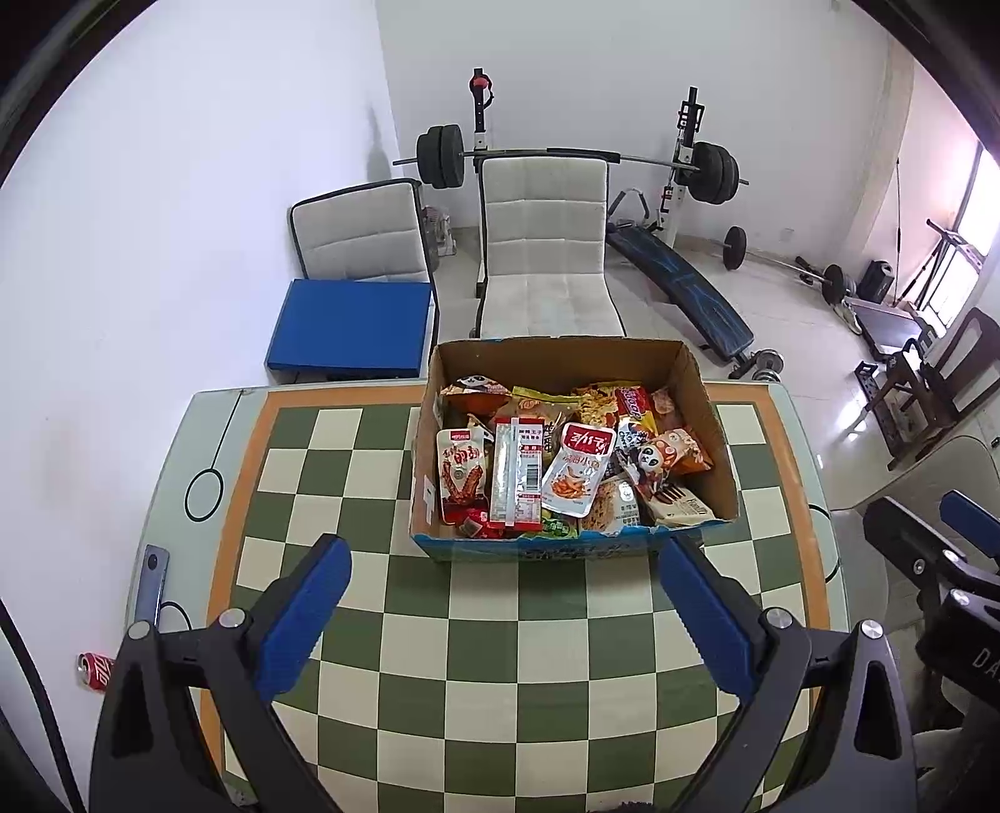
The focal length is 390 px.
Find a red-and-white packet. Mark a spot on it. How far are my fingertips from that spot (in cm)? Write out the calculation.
Where the fingertips would meet: pixel (503, 525), depth ~ 13.1 cm
Red-and-white packet: pixel (579, 468), depth ~ 42.8 cm
Ahead = object depth - fingertip depth = 42.8 - 13.1 = 29.7 cm
Right of the fingertips ~ 8.6 cm
Down from the fingertips ~ 1.3 cm
Straight-line distance = sqrt(ahead**2 + right**2 + down**2) = sqrt(29.7**2 + 8.6**2 + 1.3**2) = 30.9 cm
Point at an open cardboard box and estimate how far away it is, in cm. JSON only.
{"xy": [700, 401], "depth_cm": 41.0}
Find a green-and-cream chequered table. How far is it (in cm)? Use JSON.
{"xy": [500, 674], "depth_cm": 34.4}
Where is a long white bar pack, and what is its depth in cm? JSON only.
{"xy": [515, 477], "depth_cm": 41.3}
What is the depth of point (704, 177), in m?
1.270
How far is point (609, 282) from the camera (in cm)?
178.0
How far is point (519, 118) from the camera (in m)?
1.402
